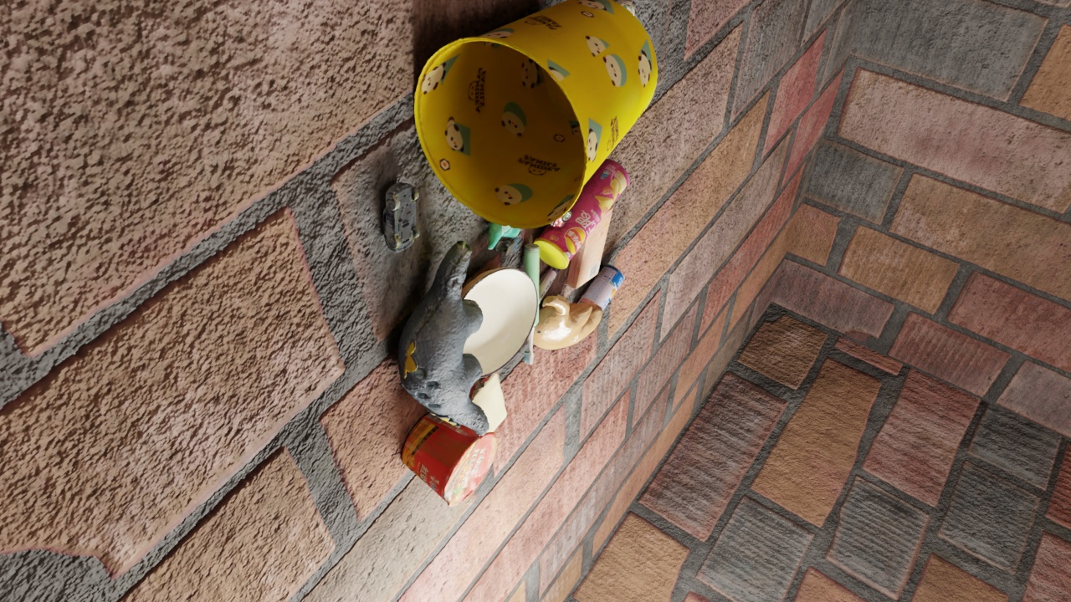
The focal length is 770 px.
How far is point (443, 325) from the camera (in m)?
1.06
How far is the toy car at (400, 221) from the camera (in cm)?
94.4
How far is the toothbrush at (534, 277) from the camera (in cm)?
133.4
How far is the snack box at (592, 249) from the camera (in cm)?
150.0
